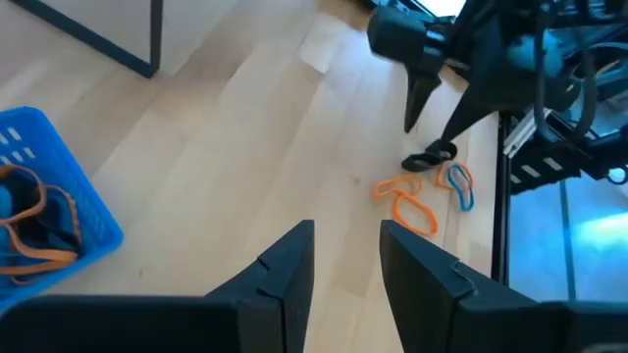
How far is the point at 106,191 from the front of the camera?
264 mm

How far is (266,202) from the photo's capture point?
1.063ft

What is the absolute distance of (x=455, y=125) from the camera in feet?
1.06

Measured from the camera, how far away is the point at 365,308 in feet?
1.09

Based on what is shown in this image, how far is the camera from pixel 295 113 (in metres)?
0.38

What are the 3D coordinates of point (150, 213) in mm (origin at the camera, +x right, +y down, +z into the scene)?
(-144, 29, 273)

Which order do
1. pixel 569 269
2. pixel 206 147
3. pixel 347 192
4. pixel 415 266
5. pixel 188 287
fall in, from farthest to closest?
pixel 569 269 → pixel 347 192 → pixel 206 147 → pixel 188 287 → pixel 415 266

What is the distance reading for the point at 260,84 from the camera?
371 mm

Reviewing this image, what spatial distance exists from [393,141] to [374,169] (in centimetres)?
6.1

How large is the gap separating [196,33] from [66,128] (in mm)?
169

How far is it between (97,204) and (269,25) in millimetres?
307

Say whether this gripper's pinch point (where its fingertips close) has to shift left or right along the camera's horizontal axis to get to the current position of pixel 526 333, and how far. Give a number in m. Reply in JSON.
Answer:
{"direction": "right", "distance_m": 0.017}

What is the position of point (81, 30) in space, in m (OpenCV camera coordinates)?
(-0.223, -0.141, 0.298)

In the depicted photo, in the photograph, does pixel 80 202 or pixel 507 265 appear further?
pixel 507 265

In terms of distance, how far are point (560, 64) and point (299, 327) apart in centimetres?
25.3

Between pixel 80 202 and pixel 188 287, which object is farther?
pixel 188 287

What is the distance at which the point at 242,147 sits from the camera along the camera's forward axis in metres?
0.33

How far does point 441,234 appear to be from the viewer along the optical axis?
1.372 feet

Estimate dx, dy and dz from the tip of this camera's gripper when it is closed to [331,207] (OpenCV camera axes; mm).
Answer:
(6, 12, 247)

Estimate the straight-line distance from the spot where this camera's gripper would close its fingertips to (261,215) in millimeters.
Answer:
218

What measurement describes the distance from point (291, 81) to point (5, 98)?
26.7cm

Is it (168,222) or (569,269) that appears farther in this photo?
(569,269)

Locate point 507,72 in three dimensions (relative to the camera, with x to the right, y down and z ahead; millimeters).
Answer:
(141, -79, 232)

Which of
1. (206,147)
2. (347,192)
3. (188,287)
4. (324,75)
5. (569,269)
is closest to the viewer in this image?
(188,287)

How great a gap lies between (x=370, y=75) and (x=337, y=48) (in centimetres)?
6.2

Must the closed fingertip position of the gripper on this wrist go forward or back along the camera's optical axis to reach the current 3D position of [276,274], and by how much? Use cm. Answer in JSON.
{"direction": "back", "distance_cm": 4.2}

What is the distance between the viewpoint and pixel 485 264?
1.433 ft
